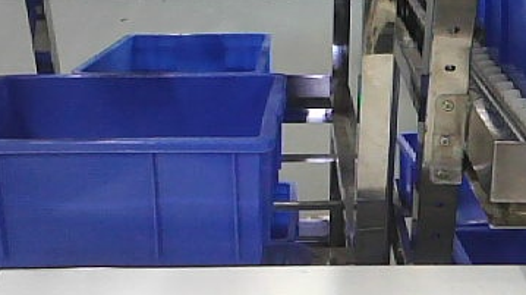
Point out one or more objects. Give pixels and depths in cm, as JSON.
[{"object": "blue bin behind", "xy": [172, 52], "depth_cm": 161.5}, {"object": "steel shelving rack", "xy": [512, 181], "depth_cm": 77.0}]
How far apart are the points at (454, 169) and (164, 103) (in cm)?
52.2
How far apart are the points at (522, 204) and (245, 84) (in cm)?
53.3
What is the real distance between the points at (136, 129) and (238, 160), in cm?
38.5
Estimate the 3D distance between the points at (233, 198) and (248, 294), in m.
0.13
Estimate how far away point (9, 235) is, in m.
0.91
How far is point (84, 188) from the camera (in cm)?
89.0
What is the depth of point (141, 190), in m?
0.89
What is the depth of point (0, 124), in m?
1.17
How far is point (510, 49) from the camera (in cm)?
104.1
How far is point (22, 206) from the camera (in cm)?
90.3
